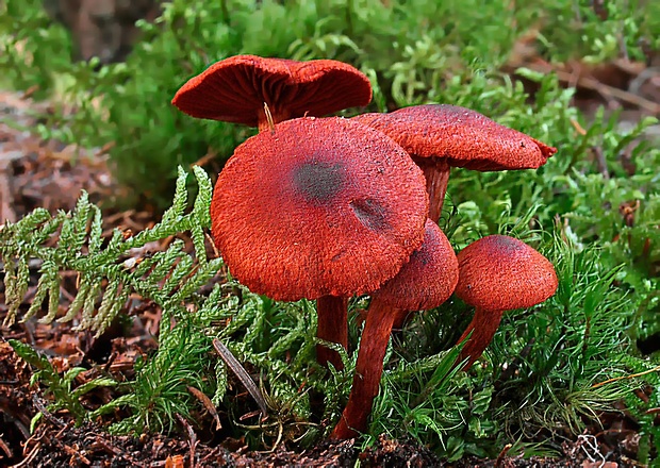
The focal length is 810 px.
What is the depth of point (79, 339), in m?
0.201
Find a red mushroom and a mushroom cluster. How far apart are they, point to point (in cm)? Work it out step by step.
Red mushroom: at (319, 216), depth ≈ 14.2 cm
Mushroom cluster: at (358, 205), depth ≈ 14.4 cm
Difference in the image plane ≈ 0.7 cm
Depth difference = 14.4 - 14.2 = 0.2 cm
Total distance = √(difference in the image plane² + depth difference²) = √(0.7² + 0.2²) = 0.7 cm
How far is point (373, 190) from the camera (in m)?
0.145
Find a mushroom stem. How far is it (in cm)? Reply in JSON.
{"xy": [366, 370], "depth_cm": 16.2}
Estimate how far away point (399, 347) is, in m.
0.182
